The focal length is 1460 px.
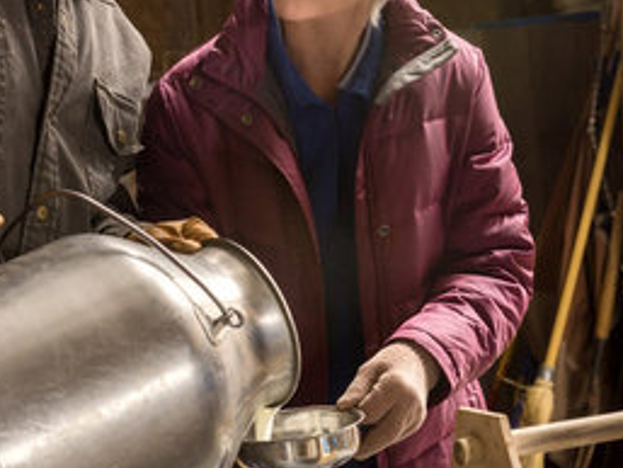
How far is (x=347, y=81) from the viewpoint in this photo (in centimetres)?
234

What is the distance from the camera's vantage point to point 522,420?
194 inches

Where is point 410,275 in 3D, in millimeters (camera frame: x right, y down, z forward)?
(155, 64, 2266)

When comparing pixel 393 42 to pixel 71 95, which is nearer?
pixel 71 95

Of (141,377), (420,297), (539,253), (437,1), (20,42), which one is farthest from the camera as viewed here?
(437,1)

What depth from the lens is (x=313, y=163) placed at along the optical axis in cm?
235

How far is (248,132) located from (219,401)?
0.81 metres

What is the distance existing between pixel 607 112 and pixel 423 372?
3.27 meters

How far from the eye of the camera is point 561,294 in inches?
209

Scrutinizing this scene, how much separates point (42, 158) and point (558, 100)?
4581 mm

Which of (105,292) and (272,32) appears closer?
(105,292)

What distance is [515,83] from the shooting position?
20.4ft

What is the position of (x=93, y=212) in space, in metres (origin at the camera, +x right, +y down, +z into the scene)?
(-0.30, -0.03, 2.02)

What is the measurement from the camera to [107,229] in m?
1.97

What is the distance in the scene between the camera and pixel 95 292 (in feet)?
4.77

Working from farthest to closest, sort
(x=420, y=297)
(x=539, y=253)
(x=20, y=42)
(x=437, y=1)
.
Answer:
(x=437, y=1)
(x=539, y=253)
(x=420, y=297)
(x=20, y=42)

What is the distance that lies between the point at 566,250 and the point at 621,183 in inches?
13.0

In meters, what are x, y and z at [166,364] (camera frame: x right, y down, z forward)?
(-0.14, 0.13, 1.45)

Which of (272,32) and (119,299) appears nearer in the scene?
(119,299)

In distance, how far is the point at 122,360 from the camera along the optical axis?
1.42m

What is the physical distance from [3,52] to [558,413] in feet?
12.7

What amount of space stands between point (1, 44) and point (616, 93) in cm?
354

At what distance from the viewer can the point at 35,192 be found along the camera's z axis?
1888mm
